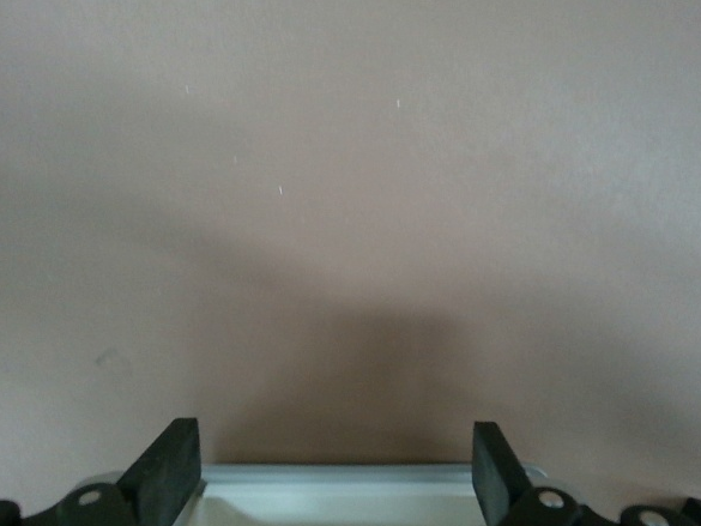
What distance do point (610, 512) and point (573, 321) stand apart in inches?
7.19

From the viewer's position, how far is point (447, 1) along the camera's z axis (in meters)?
0.281

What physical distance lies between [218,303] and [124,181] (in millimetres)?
103

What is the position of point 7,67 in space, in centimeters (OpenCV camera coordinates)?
(-21.2, -12.1, 29.5)

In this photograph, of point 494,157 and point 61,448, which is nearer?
point 494,157

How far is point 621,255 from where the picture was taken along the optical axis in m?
0.320

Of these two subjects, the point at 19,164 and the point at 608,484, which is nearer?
the point at 19,164

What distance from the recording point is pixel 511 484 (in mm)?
114

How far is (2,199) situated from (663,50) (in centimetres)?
43.9

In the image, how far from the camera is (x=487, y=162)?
0.305 meters

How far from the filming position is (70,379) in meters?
0.351

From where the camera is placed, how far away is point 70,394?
35.4cm

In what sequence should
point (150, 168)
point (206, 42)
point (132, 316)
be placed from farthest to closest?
1. point (132, 316)
2. point (150, 168)
3. point (206, 42)

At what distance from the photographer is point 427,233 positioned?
318mm

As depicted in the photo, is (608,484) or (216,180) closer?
(216,180)

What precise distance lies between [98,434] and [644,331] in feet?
1.390

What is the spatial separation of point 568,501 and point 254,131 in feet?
0.879

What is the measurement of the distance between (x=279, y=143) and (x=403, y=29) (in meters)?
0.104

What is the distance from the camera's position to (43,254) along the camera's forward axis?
326 mm

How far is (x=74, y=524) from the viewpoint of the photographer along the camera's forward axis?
0.096 meters

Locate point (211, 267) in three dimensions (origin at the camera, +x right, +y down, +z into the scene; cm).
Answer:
(-9.7, 0.3, 32.7)

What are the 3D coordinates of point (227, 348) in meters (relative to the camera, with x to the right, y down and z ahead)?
(-0.090, 0.063, 0.343)

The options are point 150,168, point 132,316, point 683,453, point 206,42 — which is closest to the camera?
point 206,42
